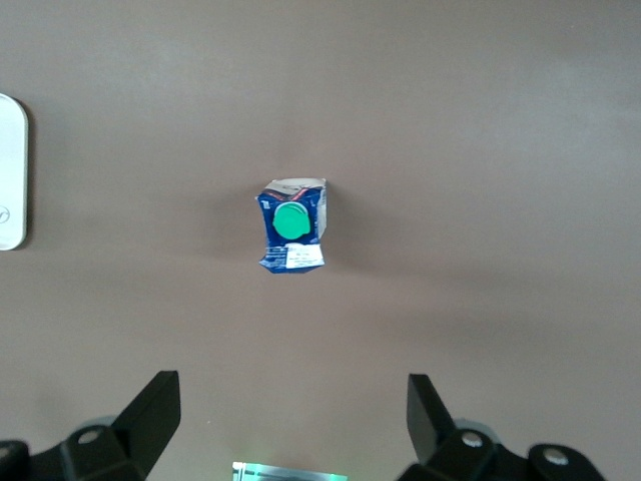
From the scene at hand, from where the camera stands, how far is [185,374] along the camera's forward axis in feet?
2.008

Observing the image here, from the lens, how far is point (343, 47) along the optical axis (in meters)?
0.503

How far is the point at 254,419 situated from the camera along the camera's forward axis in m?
0.629

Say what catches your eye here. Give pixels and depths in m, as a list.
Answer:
- milk (292,225): 0.348 m

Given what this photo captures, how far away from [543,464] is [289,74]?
51.0 centimetres

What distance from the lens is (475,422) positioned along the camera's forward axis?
2.045 feet

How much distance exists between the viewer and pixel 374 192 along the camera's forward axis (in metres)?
0.544

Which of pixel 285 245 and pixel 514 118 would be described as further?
pixel 514 118

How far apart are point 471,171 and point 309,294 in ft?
0.945

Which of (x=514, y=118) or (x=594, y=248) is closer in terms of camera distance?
(x=514, y=118)

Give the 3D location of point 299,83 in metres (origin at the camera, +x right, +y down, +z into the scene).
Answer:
(-0.031, -0.210, 0.514)

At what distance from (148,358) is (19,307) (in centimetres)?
21.0

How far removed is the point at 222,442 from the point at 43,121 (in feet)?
1.823

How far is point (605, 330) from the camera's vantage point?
0.584 m

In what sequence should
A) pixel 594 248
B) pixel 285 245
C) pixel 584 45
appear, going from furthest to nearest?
1. pixel 594 248
2. pixel 584 45
3. pixel 285 245

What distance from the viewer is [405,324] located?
23.11 inches

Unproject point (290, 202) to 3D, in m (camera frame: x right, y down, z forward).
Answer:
(-0.029, -0.035, 0.346)

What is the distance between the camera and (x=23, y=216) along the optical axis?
0.551m
